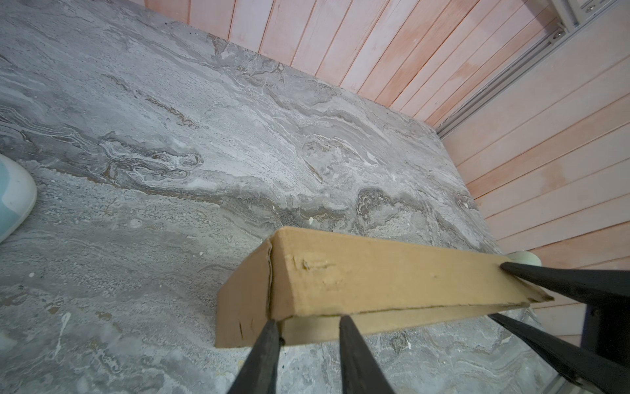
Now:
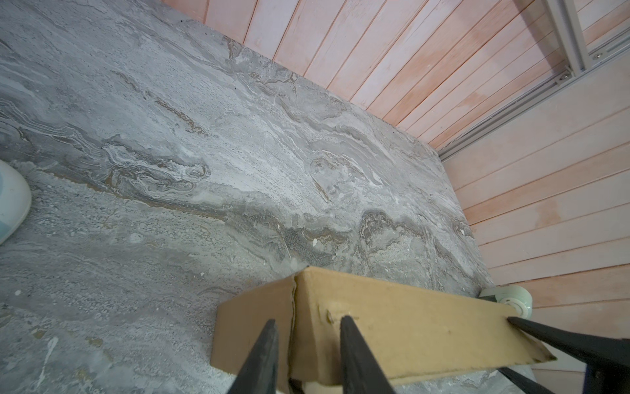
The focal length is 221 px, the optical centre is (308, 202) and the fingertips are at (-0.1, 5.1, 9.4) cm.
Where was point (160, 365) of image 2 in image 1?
[166, 336]
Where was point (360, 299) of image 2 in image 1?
[338, 251]
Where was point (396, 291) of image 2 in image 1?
[377, 245]
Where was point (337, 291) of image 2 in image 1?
[313, 244]
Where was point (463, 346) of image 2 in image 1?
[451, 288]
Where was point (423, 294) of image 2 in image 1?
[407, 247]
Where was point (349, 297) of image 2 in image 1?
[326, 249]
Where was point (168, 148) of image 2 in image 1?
[160, 141]
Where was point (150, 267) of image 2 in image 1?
[151, 248]
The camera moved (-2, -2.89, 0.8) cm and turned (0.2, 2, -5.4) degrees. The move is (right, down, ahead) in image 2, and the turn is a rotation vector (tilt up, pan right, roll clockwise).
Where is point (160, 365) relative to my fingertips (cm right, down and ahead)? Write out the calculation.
In image 1: (166, 336)
Lens distortion: small
Corrected for the turn = (166, 336) rotated by (-0.2, -2, 5.4) degrees = (142, 326)
Shift in y = 326 - 365 = -39 px
Pixels from centre = 326 - 202 = 124 px
Depth = (focal length · move down - pixels from centre · move ahead) / shift = (221 · (-2.89) - 124 · 0.8) / (-39) = (-638.69 - 99.2) / (-39) = -737.89 / (-39) = 18.9 cm
Right of the camera ≈ -12.7 cm
Down from the camera ≈ 13.0 cm
From the fingertips = (right, down, depth) - fingertips = (-12.7, 13.0, 18.9) - (-0.1, 5.1, 9.4) = (-12.6, 7.9, 9.5) cm
Would closing now pinch that exact spot? no
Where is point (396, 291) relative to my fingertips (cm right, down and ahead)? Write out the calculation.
In image 1: (377, 245)
Lens distortion: small, but non-square pixels can throw off triangulation
Estimated depth ≈ 14.3 cm
Right of the camera ≈ 5.7 cm
Down from the camera ≈ 5.4 cm
From the fingertips = (right, down, depth) - fingertips = (5.7, 5.4, 14.3) - (-0.1, 5.1, 9.4) = (5.8, 0.3, 4.9) cm
Would closing now pinch that exact spot? no
